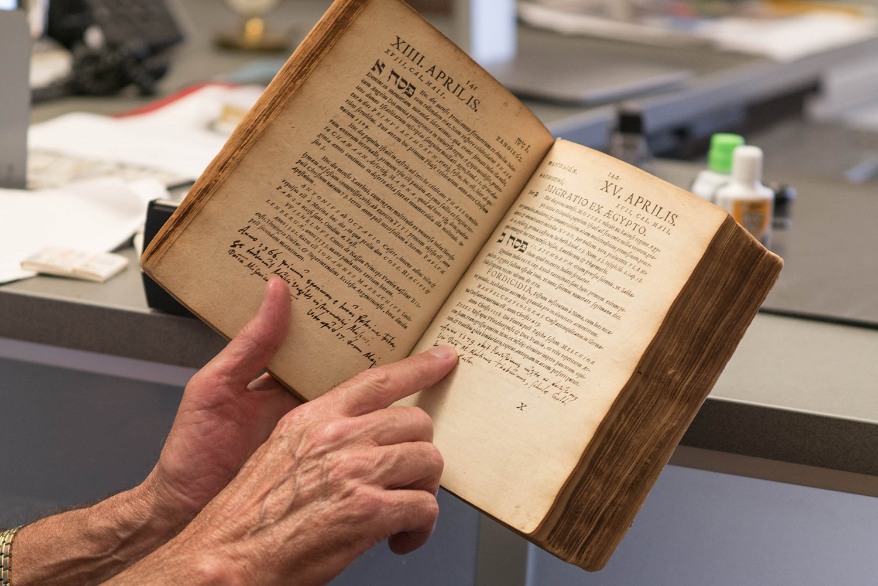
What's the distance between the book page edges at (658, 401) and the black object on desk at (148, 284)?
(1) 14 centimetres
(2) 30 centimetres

(2)

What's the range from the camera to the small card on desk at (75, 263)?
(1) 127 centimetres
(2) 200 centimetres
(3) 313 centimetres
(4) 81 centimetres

(4)

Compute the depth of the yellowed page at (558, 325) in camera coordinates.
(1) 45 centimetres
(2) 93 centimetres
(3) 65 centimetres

(3)

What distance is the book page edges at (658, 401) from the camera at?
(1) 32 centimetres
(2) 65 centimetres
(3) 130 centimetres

(2)

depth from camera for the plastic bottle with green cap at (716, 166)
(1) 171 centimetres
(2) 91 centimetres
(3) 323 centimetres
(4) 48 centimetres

(2)

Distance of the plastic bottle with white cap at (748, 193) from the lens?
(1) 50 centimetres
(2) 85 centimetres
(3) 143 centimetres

(2)

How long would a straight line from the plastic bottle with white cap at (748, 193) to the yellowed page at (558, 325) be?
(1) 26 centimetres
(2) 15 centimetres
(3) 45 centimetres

(1)

